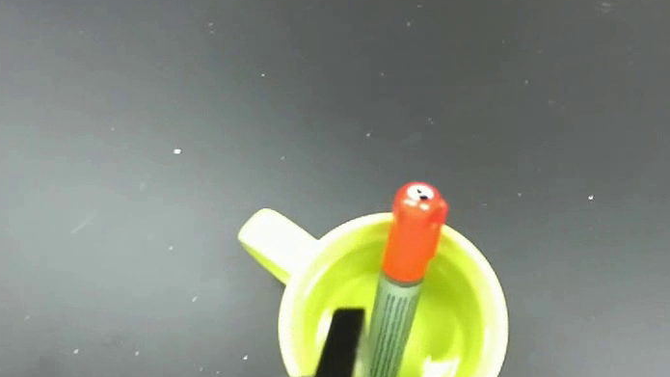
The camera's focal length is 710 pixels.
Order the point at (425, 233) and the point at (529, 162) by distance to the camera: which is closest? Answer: the point at (425, 233)
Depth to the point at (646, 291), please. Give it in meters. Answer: 0.356 meters
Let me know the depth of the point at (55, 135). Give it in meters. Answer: 0.397 meters
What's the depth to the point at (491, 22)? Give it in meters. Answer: 0.405 meters
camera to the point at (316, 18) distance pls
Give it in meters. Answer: 0.410 meters
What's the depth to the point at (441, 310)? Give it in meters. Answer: 0.320 meters
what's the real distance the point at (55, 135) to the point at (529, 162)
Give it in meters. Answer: 0.252 meters
